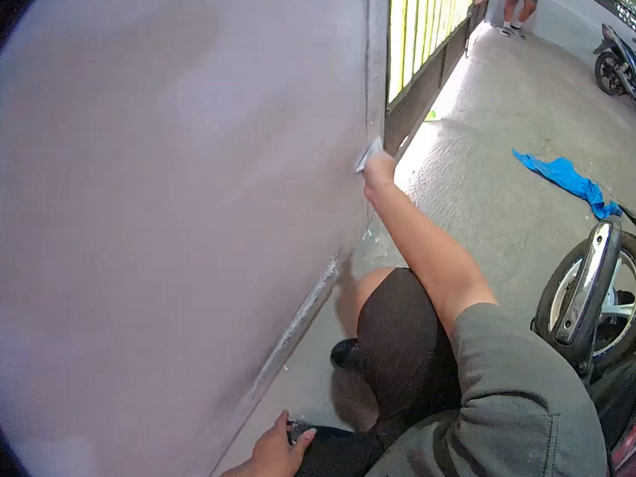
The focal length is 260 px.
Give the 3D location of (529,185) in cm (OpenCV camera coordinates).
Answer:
(91.0, -24.0, 83.4)

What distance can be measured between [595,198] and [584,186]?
89 mm

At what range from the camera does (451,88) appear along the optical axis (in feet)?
3.64

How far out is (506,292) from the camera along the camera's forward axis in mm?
716

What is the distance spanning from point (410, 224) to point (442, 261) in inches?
3.29

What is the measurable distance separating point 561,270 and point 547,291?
0.10 m

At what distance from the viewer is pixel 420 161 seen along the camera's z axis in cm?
97.0

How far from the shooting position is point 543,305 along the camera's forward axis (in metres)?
0.61

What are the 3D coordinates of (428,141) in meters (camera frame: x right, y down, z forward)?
(0.465, -0.426, 0.993)

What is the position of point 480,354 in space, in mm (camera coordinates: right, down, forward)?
(155, 115, 198)

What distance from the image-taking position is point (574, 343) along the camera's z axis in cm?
32.3

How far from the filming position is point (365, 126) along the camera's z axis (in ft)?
1.55

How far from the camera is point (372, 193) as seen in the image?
17.67 inches

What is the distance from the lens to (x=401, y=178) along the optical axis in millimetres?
946

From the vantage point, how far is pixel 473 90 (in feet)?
3.69

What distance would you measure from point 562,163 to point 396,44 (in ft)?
3.80
